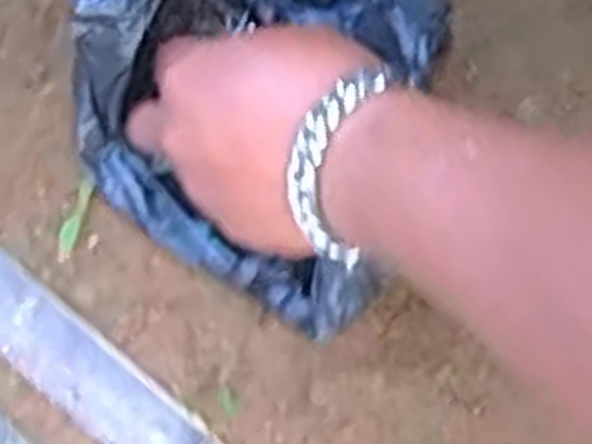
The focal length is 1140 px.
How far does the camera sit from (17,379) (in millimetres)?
508

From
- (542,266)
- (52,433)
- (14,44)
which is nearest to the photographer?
(542,266)

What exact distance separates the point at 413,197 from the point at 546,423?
16.9cm

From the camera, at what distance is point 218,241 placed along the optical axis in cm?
49.3

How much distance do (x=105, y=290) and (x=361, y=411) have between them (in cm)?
12.7

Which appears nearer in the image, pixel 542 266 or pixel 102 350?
pixel 542 266

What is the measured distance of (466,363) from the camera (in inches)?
19.69

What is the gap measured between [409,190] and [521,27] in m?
0.20

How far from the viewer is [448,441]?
491mm

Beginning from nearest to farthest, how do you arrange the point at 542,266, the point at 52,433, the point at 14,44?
the point at 542,266 → the point at 52,433 → the point at 14,44

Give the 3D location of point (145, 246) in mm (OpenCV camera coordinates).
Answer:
(-68, 11, 523)

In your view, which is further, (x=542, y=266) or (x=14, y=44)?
(x=14, y=44)

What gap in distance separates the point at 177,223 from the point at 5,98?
0.367 ft

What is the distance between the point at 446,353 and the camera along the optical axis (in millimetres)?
503

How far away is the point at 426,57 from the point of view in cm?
48.6

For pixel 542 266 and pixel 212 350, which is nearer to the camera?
pixel 542 266

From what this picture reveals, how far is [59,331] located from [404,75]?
0.19 metres

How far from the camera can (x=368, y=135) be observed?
39.0 cm

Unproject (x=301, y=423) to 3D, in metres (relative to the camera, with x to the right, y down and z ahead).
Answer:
(0.003, 0.087, 0.497)

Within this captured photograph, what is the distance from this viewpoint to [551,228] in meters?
0.33

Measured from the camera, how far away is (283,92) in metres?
0.42

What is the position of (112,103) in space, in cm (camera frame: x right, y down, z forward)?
(-7.5, -4.8, 46.8)

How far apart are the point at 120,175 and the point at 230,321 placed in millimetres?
82
